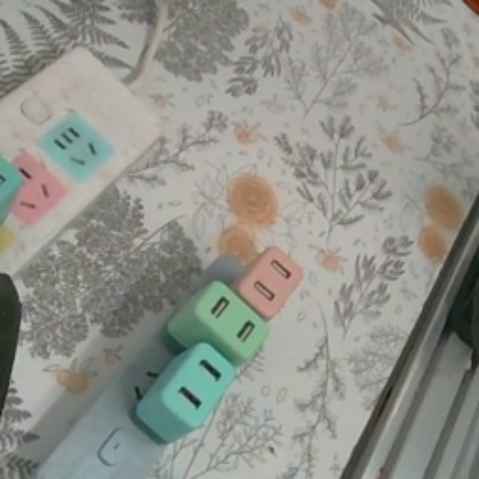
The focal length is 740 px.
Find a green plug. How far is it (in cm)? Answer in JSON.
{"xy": [219, 321], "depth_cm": 36.9}
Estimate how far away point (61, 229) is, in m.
0.407
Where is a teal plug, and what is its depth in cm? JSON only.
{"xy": [183, 393], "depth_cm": 35.3}
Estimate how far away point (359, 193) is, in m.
0.565
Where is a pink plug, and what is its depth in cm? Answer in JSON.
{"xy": [270, 281], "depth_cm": 39.5}
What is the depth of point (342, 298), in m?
0.513
